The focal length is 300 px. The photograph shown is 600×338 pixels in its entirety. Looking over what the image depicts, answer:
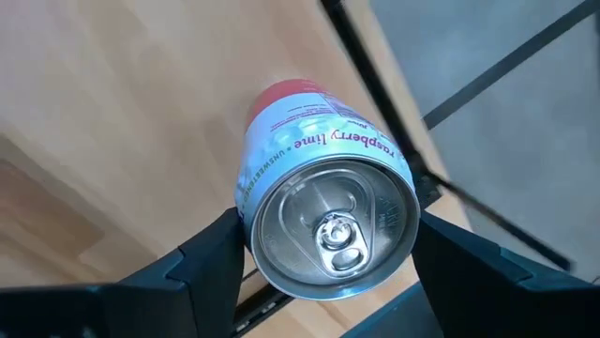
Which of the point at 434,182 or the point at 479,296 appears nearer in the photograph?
the point at 479,296

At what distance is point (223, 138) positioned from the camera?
0.20 m

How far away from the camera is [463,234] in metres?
0.08

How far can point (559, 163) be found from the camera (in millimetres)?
1566

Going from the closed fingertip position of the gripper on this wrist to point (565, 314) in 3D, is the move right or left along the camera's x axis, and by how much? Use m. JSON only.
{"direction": "right", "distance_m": 0.031}

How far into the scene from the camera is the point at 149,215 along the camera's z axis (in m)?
0.21

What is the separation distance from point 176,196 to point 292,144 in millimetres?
156

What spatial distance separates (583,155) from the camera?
158.8cm

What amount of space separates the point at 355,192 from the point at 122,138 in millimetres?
166

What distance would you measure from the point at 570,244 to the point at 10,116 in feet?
8.15

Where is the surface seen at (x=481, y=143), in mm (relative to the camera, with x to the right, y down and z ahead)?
(810, -122, 1396)

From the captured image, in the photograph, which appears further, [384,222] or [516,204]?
[516,204]

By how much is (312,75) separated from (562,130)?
1.81 metres

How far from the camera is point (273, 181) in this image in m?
0.08

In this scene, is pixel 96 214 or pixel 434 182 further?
pixel 434 182

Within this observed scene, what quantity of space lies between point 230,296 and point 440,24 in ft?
4.33

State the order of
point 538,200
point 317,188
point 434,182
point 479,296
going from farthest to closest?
point 538,200 > point 434,182 > point 317,188 > point 479,296

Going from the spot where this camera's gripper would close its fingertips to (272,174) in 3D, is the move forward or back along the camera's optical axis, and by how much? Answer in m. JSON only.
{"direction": "back", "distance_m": 0.025}

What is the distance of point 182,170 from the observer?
0.21 meters

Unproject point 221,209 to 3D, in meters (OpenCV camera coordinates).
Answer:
(-0.062, 0.030, 0.226)

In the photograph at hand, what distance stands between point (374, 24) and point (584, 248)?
8.013 ft

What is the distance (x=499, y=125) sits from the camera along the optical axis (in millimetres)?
1385

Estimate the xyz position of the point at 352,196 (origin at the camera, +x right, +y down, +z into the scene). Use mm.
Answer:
(14, 8, 91)

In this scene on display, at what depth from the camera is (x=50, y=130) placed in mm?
179

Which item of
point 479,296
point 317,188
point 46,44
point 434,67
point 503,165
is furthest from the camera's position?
point 503,165

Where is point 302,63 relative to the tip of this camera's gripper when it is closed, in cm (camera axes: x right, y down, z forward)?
(-1.3, -8.8, 9.0)

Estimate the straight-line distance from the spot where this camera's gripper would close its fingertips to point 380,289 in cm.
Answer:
28.9
